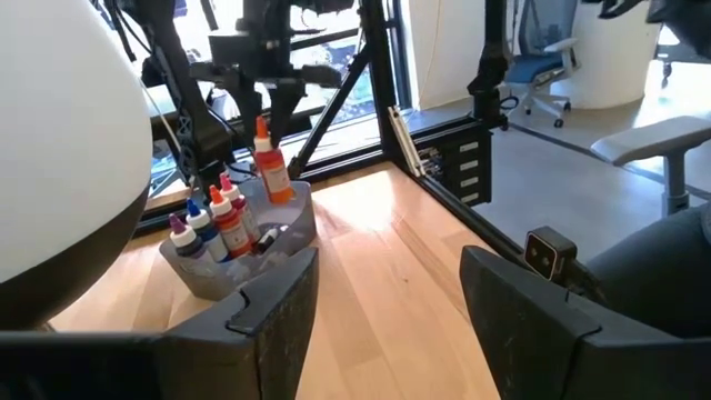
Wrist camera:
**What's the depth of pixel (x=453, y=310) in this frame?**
405mm

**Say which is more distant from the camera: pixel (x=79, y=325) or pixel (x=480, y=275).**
pixel (x=79, y=325)

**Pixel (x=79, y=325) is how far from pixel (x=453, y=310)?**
514mm

